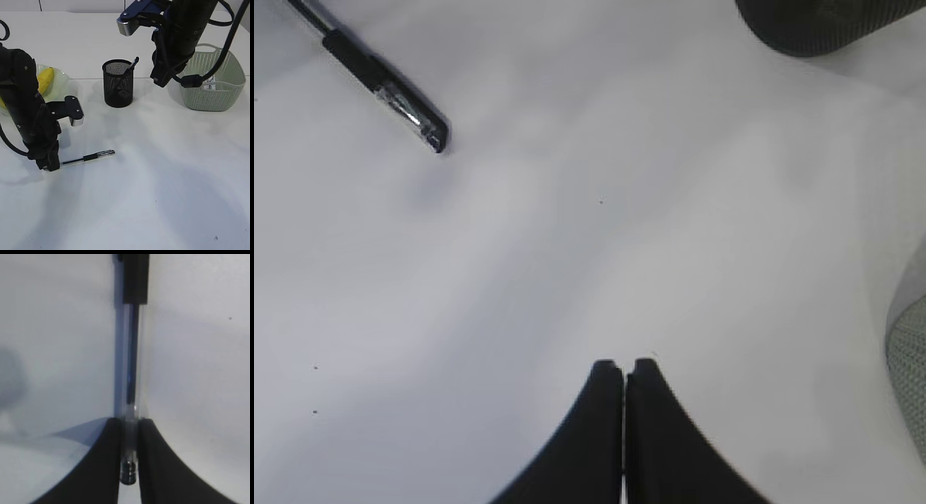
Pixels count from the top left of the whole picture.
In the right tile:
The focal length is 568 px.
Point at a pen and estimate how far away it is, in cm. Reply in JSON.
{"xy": [382, 92], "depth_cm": 26.3}
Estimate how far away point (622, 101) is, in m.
0.287
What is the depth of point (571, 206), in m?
0.287
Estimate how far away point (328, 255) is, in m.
0.272
